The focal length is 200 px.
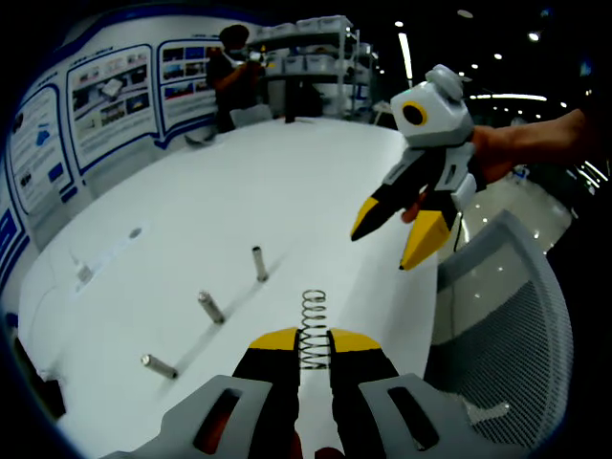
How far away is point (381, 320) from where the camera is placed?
0.233 metres

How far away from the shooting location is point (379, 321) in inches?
9.13

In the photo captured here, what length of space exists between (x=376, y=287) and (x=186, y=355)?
0.888ft

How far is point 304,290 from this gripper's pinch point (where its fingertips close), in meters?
0.156

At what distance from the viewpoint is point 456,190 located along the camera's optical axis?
127mm

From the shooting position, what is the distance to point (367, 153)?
75.9cm

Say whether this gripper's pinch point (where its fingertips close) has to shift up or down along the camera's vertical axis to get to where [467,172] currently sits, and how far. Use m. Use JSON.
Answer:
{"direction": "up", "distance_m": 0.110}

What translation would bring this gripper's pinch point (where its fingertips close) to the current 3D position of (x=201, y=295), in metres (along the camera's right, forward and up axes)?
(-0.120, 0.075, -0.007)

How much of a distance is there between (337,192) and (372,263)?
229 mm

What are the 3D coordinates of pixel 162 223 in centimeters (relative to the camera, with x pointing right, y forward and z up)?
(-33.8, 37.8, 2.6)

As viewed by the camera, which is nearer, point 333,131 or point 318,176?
point 318,176

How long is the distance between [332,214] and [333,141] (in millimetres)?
634

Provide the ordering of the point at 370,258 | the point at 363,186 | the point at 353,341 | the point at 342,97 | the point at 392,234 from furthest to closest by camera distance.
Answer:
1. the point at 342,97
2. the point at 363,186
3. the point at 392,234
4. the point at 370,258
5. the point at 353,341

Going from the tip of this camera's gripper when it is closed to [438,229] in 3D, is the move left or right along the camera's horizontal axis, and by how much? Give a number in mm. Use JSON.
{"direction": "right", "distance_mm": 94}

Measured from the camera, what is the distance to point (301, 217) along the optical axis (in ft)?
1.306

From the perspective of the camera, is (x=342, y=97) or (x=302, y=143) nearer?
(x=302, y=143)

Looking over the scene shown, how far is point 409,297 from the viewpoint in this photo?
257 mm

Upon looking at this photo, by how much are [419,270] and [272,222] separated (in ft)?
0.918

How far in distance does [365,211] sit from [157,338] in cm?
30.8

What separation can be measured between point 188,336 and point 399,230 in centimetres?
39.6

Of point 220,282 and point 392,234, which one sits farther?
point 392,234

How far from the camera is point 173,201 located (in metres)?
0.454

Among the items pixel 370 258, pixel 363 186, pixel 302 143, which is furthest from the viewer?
pixel 302 143

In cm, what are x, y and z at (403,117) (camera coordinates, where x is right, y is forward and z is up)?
(9.2, 16.0, 11.5)

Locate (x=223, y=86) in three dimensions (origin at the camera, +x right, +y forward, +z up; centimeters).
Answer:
(-59.0, 103.0, 101.5)

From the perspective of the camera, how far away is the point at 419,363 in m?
0.181

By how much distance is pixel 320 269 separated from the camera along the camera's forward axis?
0.299 metres
